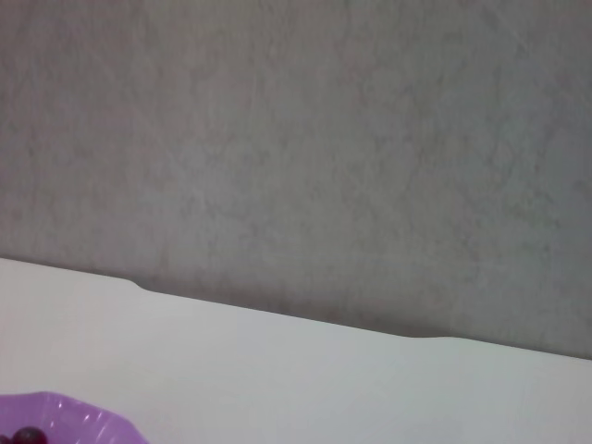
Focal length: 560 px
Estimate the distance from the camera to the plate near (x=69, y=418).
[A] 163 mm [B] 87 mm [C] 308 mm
C
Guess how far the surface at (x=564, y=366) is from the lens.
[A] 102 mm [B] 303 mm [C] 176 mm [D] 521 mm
D
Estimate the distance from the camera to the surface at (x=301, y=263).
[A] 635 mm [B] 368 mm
A
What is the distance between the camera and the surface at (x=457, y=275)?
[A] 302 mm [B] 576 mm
B
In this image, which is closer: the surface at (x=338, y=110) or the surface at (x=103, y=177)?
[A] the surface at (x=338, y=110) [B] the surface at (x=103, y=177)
A
